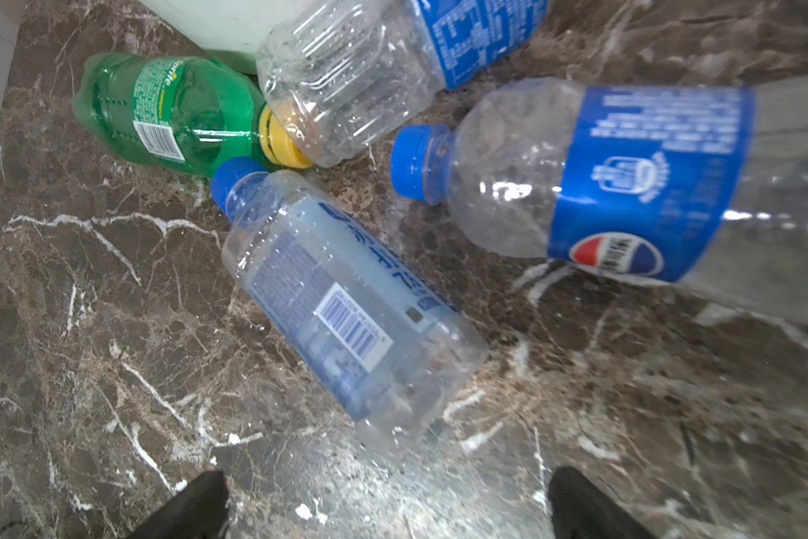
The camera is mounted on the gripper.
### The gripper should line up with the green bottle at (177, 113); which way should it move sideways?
left

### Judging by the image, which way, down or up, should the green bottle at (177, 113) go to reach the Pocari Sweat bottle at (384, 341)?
down

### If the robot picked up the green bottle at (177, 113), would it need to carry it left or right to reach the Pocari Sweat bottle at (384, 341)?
right

